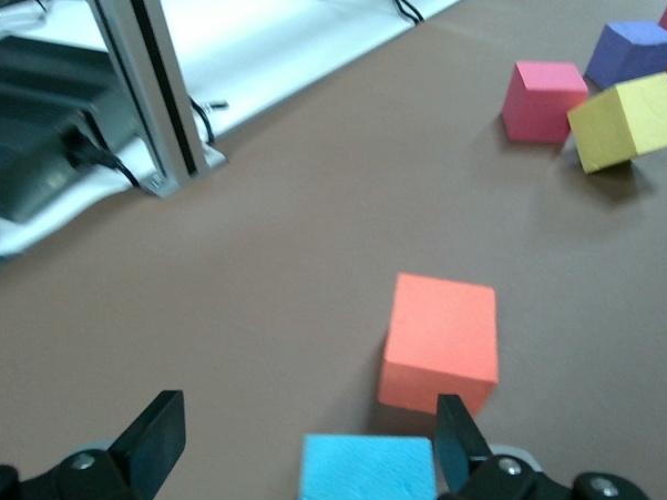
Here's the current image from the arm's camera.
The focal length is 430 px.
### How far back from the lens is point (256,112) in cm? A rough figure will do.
52 cm

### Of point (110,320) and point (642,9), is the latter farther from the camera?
Yes

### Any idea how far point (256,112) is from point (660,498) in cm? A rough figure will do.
50 cm

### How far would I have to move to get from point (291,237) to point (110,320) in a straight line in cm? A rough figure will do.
16 cm

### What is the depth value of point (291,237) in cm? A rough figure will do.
38 cm

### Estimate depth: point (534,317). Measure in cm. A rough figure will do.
32 cm

